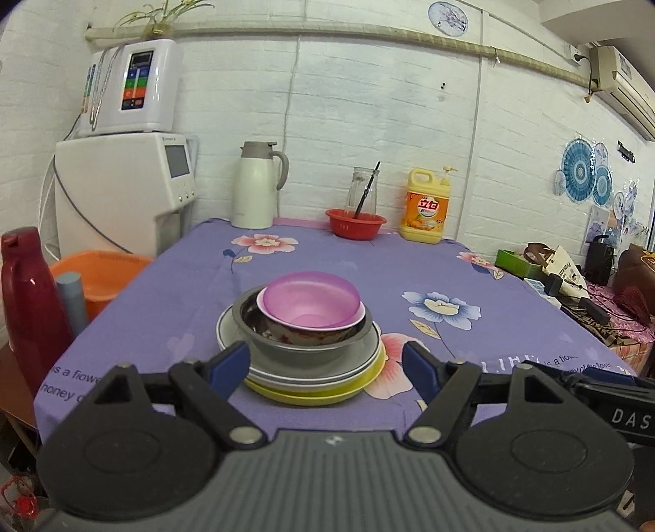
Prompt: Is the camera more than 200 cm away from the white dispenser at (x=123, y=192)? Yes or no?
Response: No

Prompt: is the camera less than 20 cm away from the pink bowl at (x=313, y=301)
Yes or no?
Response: No

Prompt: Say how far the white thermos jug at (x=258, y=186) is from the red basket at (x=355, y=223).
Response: Approximately 29.0 cm

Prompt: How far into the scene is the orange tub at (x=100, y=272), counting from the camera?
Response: Approximately 68.8 cm

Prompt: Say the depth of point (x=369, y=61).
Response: Approximately 83.0 cm

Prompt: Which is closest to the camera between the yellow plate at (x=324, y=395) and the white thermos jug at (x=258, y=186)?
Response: The yellow plate

